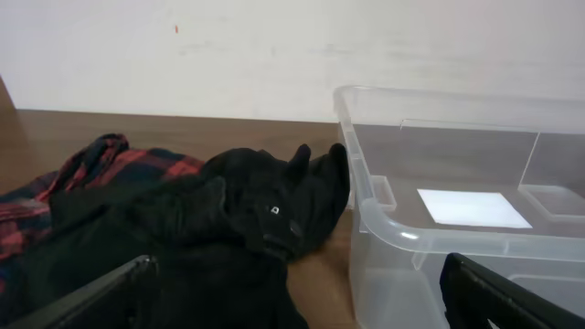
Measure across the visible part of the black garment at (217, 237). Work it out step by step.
Real size ≈ 23.5 cm
Endpoints: (44, 241), (327, 236)
Size in the image = √((327 - 44)² + (241 - 236)²) = 283 px
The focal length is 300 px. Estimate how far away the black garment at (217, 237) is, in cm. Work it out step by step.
Distance from the camera = focal length · real size / size in the image = 300 · 23.5 / 283 = 24.9 cm
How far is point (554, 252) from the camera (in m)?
0.165
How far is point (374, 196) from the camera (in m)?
0.193
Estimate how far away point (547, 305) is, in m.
0.063
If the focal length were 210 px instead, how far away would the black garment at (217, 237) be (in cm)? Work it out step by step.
Distance from the camera = focal length · real size / size in the image = 210 · 23.5 / 283 = 17.4 cm
